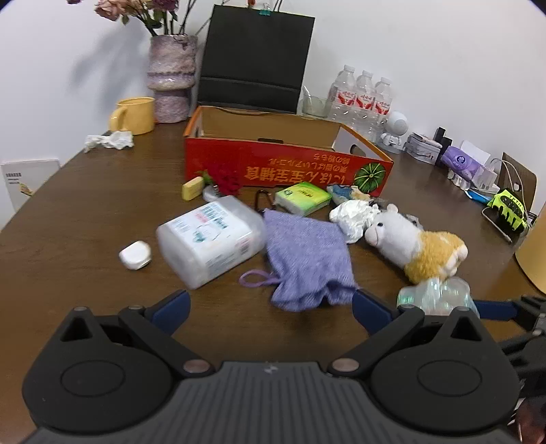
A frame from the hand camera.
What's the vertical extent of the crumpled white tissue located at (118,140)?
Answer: ~0.027 metres
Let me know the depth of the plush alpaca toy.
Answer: ~0.237 metres
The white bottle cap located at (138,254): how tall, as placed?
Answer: ~0.015 metres
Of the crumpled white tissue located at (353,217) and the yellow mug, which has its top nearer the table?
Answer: the crumpled white tissue
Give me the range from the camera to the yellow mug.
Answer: ~0.473 metres
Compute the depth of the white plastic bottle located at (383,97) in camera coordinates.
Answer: ~0.653 metres
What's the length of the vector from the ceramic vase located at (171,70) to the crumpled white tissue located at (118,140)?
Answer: ~0.222 metres
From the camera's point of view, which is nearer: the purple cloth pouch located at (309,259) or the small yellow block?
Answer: the purple cloth pouch
